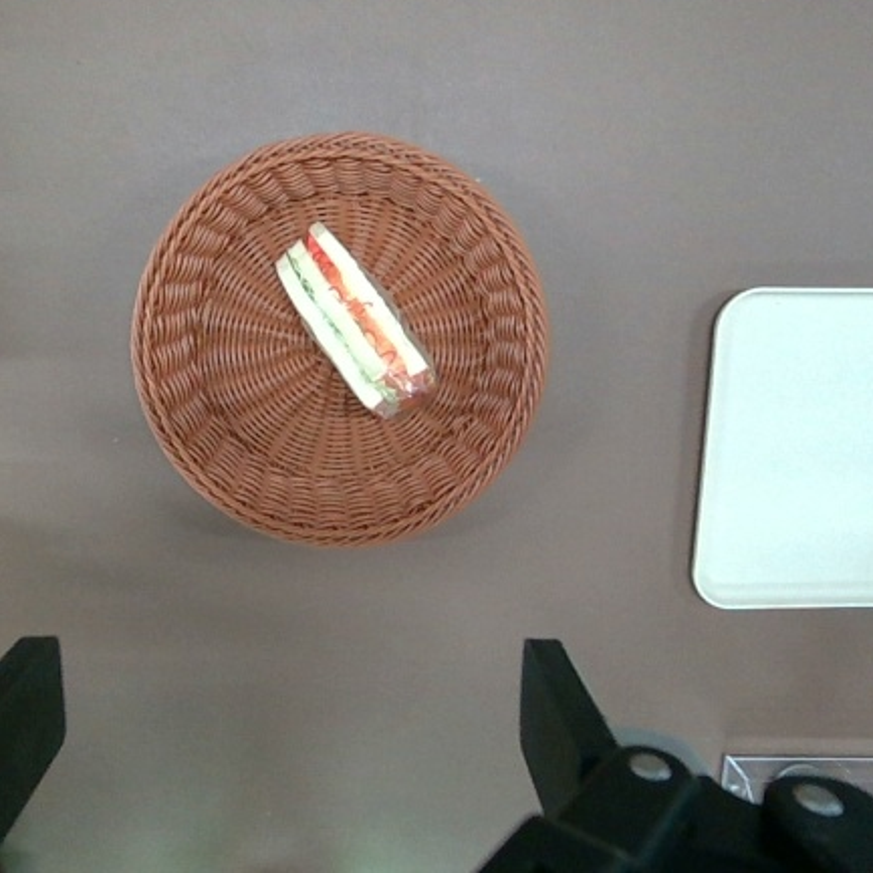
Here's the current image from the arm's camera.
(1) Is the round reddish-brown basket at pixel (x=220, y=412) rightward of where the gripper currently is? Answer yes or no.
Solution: no
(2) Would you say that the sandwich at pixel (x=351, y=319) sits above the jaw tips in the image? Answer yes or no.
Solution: Yes.
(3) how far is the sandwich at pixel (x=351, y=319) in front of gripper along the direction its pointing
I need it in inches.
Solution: The sandwich at pixel (x=351, y=319) is 14.0 in ahead.
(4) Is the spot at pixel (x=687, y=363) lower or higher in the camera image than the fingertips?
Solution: In the camera image, the spot at pixel (x=687, y=363) appears higher than the fingertips.
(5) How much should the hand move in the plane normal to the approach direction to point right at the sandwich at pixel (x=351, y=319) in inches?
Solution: I'd say 0.4 in right and 1.8 in up.
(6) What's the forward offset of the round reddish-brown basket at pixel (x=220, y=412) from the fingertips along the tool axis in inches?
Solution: Approx. 17.3 in.
